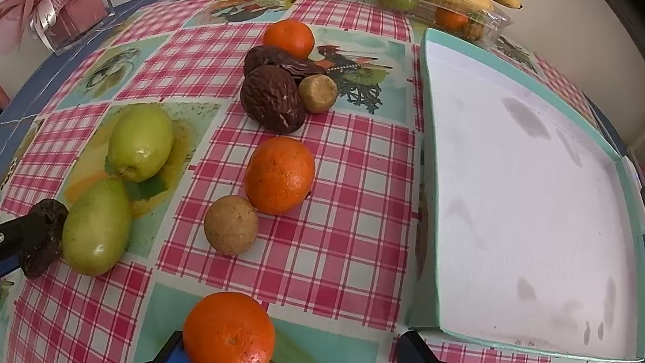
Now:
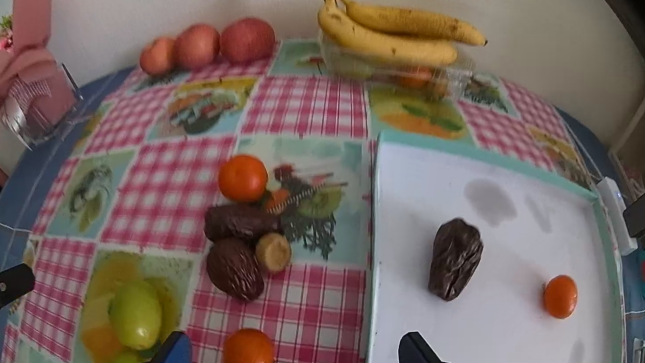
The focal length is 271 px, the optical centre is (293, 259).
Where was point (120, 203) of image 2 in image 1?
[145, 70]
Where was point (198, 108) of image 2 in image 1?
[242, 6]
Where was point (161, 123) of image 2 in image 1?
[200, 16]
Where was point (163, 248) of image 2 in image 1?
[188, 96]
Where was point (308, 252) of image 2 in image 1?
[352, 105]
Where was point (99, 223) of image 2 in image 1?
[118, 87]
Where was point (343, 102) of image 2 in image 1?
[386, 18]
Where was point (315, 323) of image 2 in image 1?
[360, 166]
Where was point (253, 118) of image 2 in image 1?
[298, 14]
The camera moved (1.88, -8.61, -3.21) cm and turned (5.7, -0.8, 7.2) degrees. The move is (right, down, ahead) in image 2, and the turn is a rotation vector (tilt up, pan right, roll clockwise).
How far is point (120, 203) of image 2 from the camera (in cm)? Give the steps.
In image 1: (145, 70)
Lens distortion: too large to triangulate
Estimated depth ≈ 23.5 cm
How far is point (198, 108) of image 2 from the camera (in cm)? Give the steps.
In image 1: (242, 6)
Lens distortion: too large to triangulate
Estimated depth ≈ 27.1 cm
